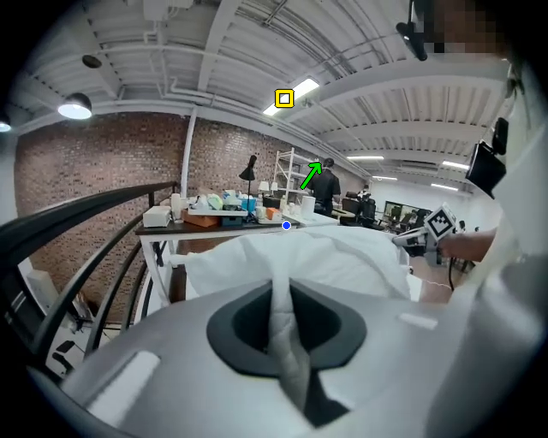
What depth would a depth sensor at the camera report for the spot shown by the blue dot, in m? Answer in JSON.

{"answer_m": 1.08}

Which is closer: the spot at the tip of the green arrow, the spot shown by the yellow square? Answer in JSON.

{"answer": "spot shown by the yellow square"}

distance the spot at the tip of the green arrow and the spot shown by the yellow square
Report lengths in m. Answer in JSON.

{"answer_m": 3.02}

